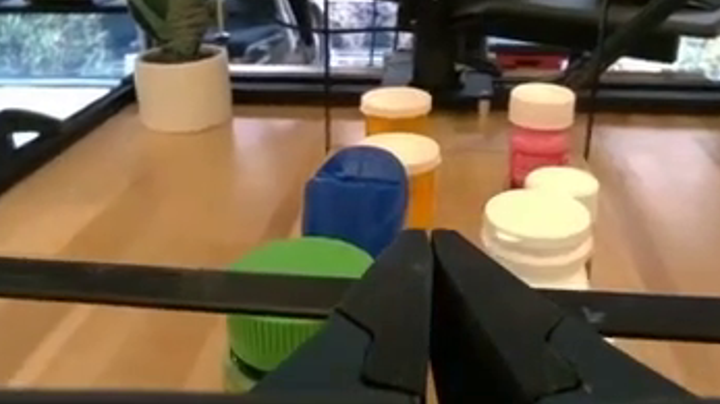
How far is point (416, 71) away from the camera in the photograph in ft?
2.498

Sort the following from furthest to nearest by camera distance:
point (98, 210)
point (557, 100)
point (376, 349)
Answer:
point (98, 210), point (557, 100), point (376, 349)

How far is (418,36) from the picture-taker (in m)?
0.739

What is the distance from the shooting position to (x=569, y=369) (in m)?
0.063

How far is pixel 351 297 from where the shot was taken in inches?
3.13

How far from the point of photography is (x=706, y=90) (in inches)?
29.93

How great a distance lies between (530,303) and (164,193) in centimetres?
51.3

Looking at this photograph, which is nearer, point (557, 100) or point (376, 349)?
point (376, 349)

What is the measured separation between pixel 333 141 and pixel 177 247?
0.222 m

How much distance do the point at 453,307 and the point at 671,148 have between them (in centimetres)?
60.4

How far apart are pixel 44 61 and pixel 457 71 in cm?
301.7

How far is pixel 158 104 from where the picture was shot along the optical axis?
692 mm

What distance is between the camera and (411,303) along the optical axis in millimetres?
78

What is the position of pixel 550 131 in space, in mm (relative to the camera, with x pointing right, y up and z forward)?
(120, 45, 420)

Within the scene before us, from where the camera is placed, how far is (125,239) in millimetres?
488

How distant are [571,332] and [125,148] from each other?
0.644m

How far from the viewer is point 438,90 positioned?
756mm

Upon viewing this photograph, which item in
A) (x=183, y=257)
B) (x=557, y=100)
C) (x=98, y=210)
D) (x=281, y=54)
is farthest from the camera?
(x=281, y=54)

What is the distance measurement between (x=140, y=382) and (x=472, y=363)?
30.8cm

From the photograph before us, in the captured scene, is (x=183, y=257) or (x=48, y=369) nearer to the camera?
(x=48, y=369)

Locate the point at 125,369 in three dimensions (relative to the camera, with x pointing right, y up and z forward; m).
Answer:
(-0.122, -0.087, 0.360)

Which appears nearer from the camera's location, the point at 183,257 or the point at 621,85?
the point at 183,257

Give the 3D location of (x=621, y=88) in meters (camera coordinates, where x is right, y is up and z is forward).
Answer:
(0.308, 0.135, 0.777)
